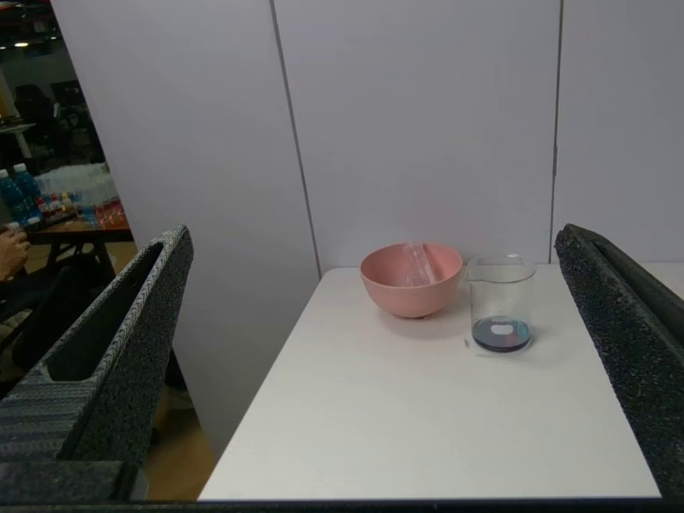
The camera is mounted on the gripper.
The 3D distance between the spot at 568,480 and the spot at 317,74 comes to 23.9 inches.
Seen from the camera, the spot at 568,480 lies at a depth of 16.1 inches.
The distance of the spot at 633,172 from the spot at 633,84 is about 5.0 inches.
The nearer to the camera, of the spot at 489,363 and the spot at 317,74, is the spot at 489,363.
